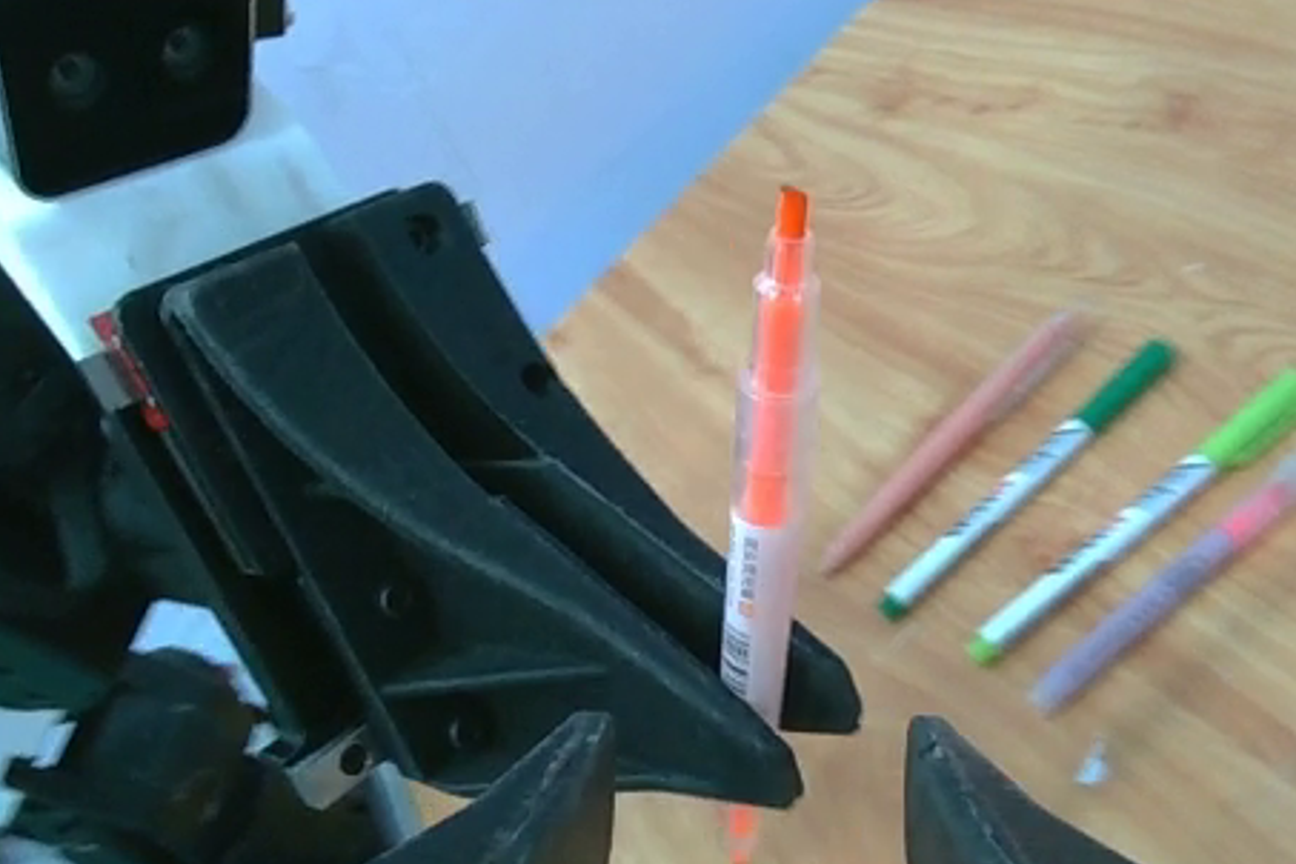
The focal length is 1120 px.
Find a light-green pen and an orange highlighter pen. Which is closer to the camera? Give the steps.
Light-green pen: at (1280, 404), depth ≈ 36.1 cm
Orange highlighter pen: at (779, 390), depth ≈ 13.7 cm
Compare the depths: 13.7 < 36.1
Closer: orange highlighter pen
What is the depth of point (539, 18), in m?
0.654
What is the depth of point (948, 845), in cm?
11.5
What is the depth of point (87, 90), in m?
0.164
